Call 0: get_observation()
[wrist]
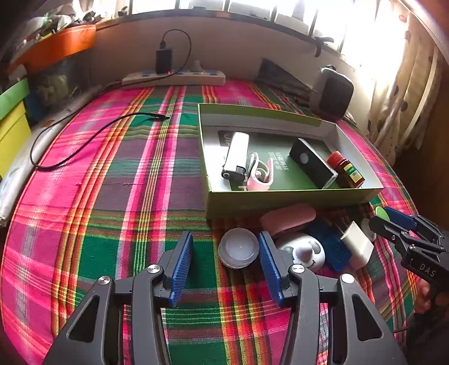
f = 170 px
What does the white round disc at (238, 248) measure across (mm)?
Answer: 30 mm
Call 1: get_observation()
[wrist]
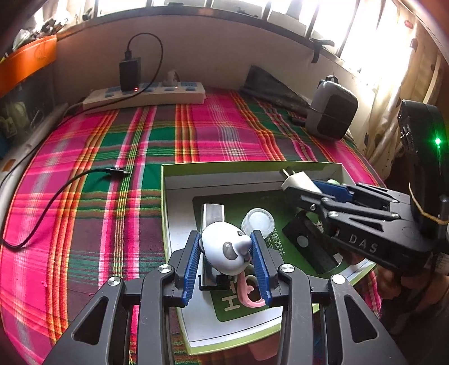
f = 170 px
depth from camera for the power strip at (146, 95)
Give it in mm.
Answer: 264 mm
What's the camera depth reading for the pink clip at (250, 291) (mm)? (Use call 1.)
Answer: 111 mm
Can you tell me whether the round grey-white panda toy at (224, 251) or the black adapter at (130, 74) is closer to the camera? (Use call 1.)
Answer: The round grey-white panda toy
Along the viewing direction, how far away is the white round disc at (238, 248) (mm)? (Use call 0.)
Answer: 114 mm
